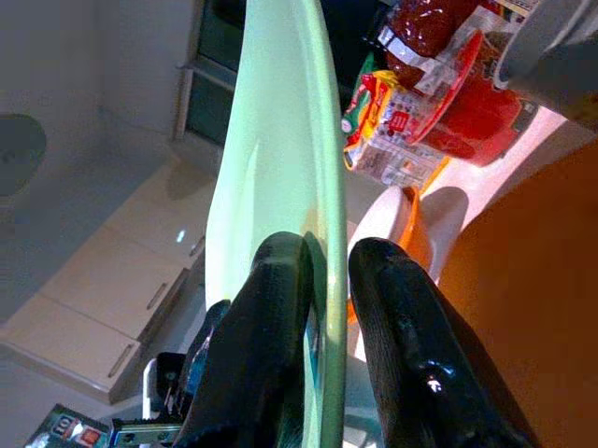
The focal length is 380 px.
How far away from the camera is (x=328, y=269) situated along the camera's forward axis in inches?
2.93

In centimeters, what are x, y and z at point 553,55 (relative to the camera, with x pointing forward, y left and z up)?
(22.1, -14.9, 9.6)

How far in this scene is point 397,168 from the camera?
56.6cm

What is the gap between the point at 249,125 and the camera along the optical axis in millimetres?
184

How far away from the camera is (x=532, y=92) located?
0.244 meters

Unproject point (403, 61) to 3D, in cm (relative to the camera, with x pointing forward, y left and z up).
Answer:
(46.4, -12.8, 19.5)

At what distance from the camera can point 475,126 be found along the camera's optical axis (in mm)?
374

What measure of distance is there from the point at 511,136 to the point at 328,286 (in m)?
0.375

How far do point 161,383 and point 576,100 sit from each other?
0.350m

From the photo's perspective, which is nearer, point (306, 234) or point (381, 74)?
point (306, 234)

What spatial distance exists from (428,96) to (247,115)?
0.383 meters

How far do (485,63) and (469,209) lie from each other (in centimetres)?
14.6

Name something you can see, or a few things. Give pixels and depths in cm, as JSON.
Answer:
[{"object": "red package", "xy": [449, 93], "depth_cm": 36.5}]

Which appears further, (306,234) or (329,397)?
(306,234)

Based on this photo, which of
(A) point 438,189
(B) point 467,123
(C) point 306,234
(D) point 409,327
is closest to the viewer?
(D) point 409,327

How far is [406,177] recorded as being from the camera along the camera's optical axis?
57.1 cm

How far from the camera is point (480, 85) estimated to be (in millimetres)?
358

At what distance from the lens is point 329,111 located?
74 mm
